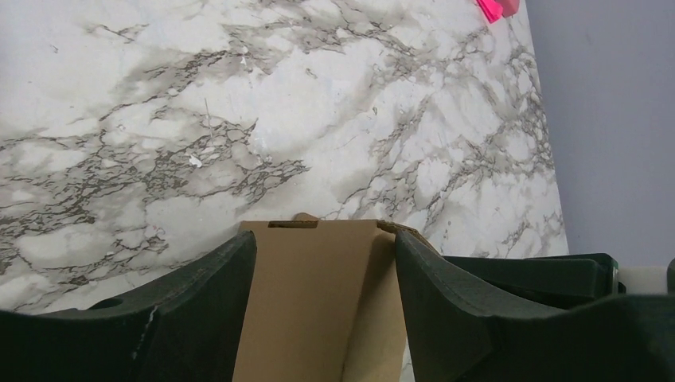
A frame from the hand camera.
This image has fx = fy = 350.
The surface at (x=613, y=42) lies at roughly 57 centimeters from the camera.
The nearer to the camera, of the cardboard panel at (x=306, y=302) and the surface at (x=115, y=30), is the cardboard panel at (x=306, y=302).
Of the surface at (x=314, y=138) and the surface at (x=600, y=184), the more remote from the camera is the surface at (x=600, y=184).
In the comparison between the surface at (x=610, y=239) and the surface at (x=373, y=251), the closer to the camera is the surface at (x=373, y=251).
The depth of the surface at (x=360, y=21) is 34 centimeters.
Taking depth into account, the surface at (x=600, y=184) and the cardboard panel at (x=306, y=302) are 69 centimeters apart.
The estimated distance from the surface at (x=360, y=21) to the surface at (x=610, y=239) is 62 centimeters.
